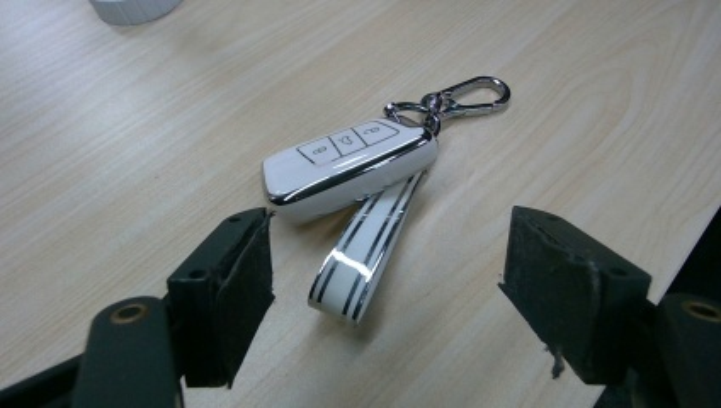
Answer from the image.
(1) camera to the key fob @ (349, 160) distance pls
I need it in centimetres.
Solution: roughly 13.1 centimetres
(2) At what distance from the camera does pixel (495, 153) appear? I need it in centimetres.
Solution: roughly 16.3 centimetres
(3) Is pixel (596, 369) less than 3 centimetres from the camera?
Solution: no
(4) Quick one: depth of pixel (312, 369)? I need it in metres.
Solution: roughly 0.123 metres
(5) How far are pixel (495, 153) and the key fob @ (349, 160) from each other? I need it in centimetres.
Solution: roughly 7.2 centimetres
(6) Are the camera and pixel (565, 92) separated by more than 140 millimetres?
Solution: yes
